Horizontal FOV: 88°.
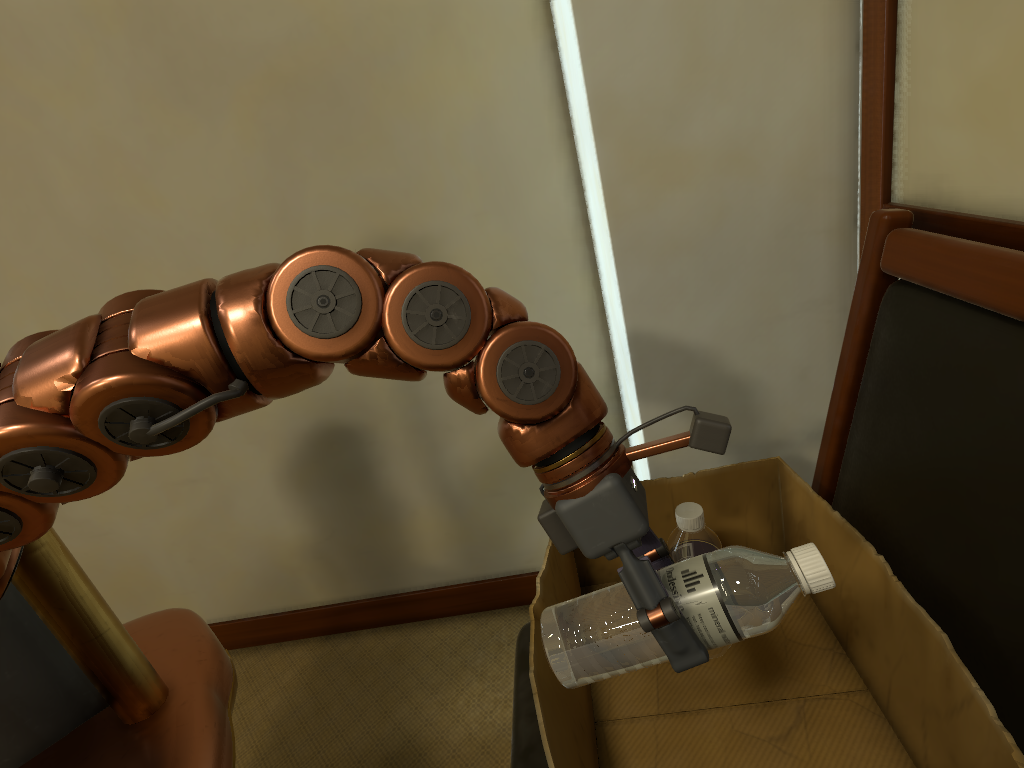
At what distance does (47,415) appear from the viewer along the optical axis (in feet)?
1.052

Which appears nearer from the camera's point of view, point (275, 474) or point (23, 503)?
point (23, 503)

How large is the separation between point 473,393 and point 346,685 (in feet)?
4.215

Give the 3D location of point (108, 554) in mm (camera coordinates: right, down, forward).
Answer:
(-1080, 456, 1424)

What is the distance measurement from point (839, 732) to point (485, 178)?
3.163ft

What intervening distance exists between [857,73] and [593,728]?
2.745 feet

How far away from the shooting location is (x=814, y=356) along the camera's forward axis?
2.557ft

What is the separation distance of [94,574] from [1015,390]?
75.84 inches

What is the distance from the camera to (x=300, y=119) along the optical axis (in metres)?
0.979

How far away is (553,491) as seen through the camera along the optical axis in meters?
0.379

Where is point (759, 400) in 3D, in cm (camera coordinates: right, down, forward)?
(37.7, 2.5, 81.1)

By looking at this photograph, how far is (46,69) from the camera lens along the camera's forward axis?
96.2cm

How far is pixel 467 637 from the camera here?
1.373 m

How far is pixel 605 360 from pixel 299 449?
747mm

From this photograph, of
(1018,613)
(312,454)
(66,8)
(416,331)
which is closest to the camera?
(416,331)

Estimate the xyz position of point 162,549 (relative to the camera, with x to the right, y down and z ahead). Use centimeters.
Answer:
(-92.6, 43.8, 141.0)

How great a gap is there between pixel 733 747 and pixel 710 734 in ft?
0.083

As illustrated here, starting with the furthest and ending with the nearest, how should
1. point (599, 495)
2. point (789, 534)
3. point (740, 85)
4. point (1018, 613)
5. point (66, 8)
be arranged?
point (66, 8)
point (789, 534)
point (740, 85)
point (1018, 613)
point (599, 495)

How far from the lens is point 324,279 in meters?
0.332

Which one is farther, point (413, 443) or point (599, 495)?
point (413, 443)

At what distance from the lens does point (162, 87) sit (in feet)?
3.171

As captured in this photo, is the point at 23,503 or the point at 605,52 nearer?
the point at 23,503

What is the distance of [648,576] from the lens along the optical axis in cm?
36.5
